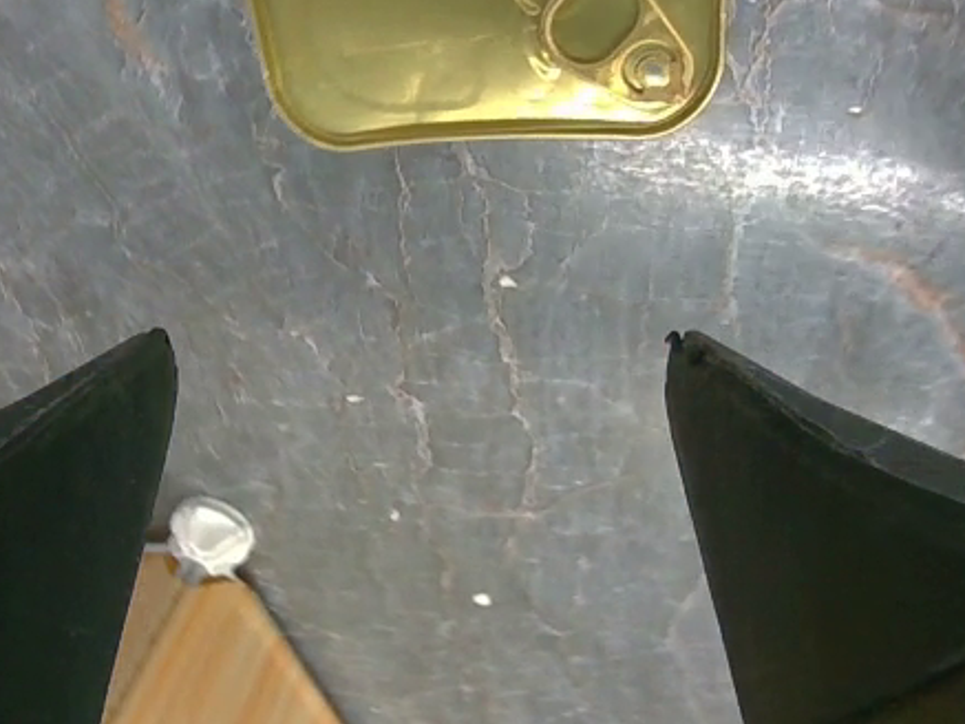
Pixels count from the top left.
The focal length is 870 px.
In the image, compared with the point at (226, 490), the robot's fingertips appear higher.
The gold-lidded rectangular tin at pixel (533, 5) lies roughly 80mm from the fingertips.
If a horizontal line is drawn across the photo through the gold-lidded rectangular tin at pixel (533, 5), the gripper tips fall below it.
